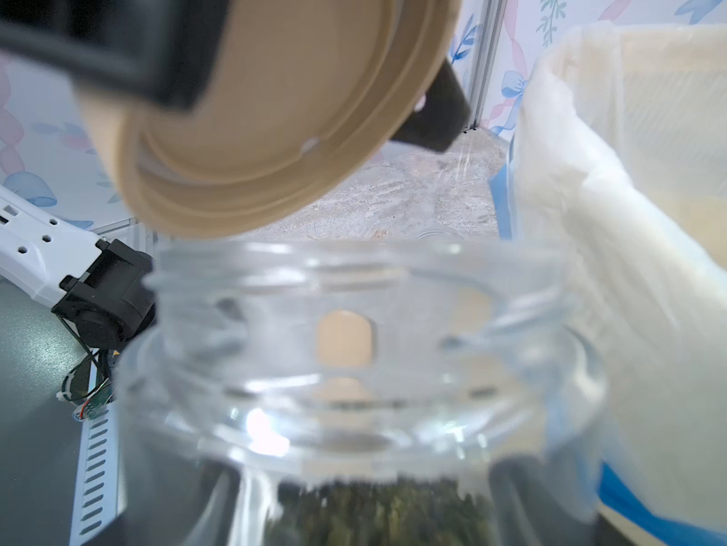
[INFO] the point at (505,175) depth value: 0.173 meters.
[INFO] 3D distance between the point at (579,60) and the point at (664,114): 0.083 meters.
[INFO] range to the point at (507,498): 0.238 meters.
[INFO] closer: the point at (664,114) or the point at (638,319): The point at (638,319).
[INFO] Euclidean the point at (505,175)–the point at (386,211): 0.400 meters.
[INFO] the point at (580,265) or the point at (386,211) in front: The point at (580,265).
